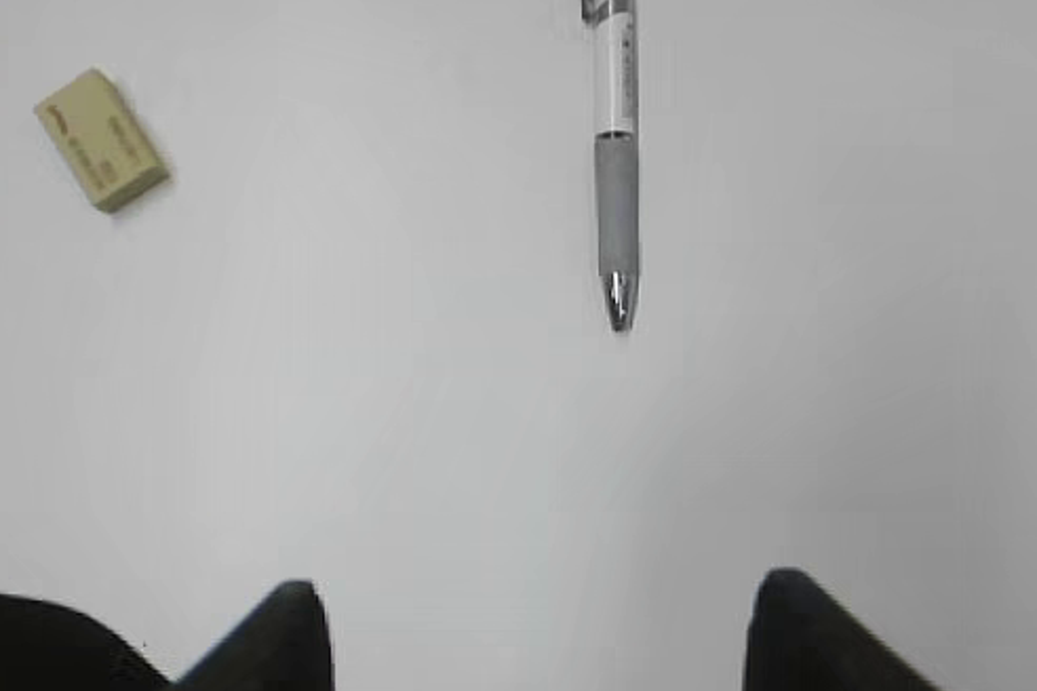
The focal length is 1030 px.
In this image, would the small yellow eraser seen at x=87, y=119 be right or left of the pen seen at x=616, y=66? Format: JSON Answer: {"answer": "left"}
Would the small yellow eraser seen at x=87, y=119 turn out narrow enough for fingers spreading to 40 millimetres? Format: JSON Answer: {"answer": true}
